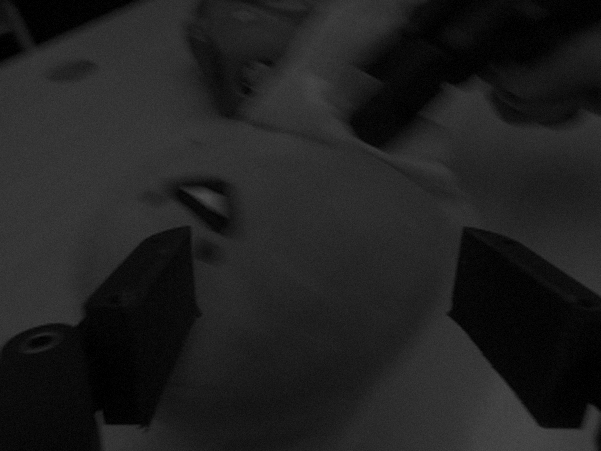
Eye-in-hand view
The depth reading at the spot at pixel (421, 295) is 13.3 cm.
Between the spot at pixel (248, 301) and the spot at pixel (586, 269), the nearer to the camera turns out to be the spot at pixel (248, 301).
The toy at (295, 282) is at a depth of 11.7 cm.
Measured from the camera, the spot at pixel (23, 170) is 30.2 cm away.
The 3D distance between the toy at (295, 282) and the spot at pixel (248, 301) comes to 1.4 cm.
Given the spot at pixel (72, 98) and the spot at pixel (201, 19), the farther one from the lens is the spot at pixel (72, 98).
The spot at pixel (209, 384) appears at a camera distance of 10.1 cm.
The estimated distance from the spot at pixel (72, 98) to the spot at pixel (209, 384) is 36.8 cm.
